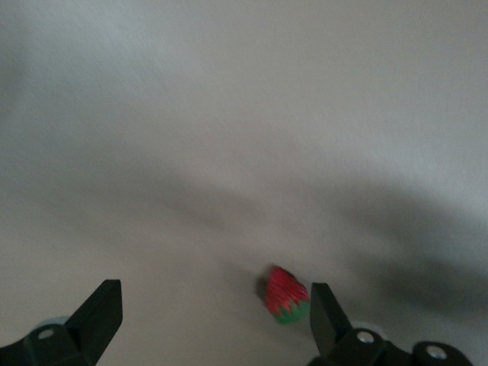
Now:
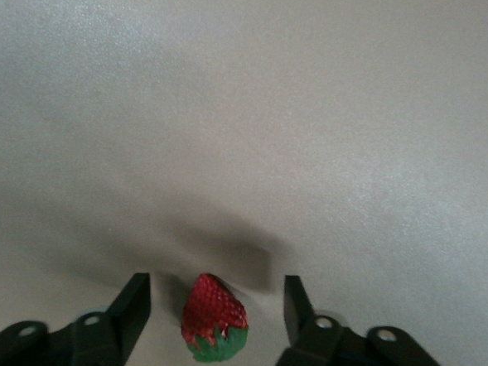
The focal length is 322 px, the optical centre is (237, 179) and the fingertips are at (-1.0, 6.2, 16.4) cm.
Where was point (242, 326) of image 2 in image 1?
[307, 299]
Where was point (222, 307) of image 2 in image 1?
[292, 288]
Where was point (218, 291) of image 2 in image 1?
[287, 278]
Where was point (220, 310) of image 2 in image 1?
[291, 289]
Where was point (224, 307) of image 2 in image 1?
[293, 288]
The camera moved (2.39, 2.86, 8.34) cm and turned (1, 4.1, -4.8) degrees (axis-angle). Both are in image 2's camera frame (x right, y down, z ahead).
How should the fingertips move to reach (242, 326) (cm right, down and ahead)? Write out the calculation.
In image 1: (307, 299)
Lens distortion: small
Corrected for the turn = (307, 299) rotated by (-1, -4.1, 4.8) degrees = (273, 308)
Parallax in x = 273 - 242 = 31 px
Pixels from centre = 273 - 237 = 36 px
Depth = (focal length × move right - pixels from centre × move ahead) / parallax = (322 × 2.39 - 36 × 8.34) / 31 = (769.58 - 300.24) / 31 = 469.34 / 31 = 15.1 cm
Right of the camera = (x - centre x) × depth / focal length = (242 - 237) × 15.1 / 322 = 0.2 cm
Down from the camera = (y - centre y) × depth / focal length = (326 - 179) × 15.1 / 322 = 6.9 cm
From the fingertips = (right, down, depth) - fingertips = (0.2, 6.9, 15.1) - (-1.0, 6.2, 16.4) = (1.2, 0.7, -1.3) cm
If I closed now, would that point be between the fingertips? yes
